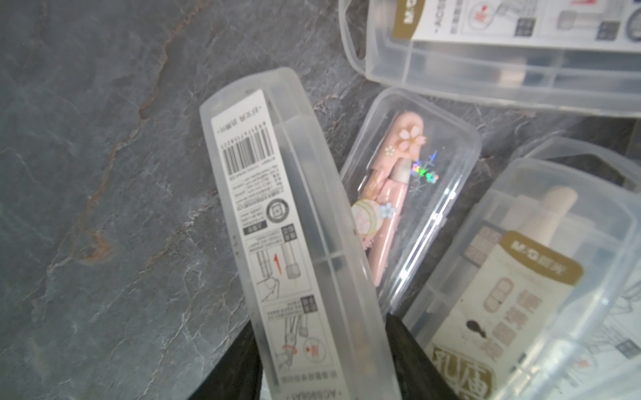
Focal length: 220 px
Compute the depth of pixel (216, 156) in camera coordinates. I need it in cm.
~8.5 cm
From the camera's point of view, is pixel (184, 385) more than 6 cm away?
yes
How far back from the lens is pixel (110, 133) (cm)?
~10.3 cm
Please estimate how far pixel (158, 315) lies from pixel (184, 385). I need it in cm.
~4.0 cm
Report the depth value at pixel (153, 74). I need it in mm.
~98 mm
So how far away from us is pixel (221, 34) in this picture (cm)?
~9.4 cm
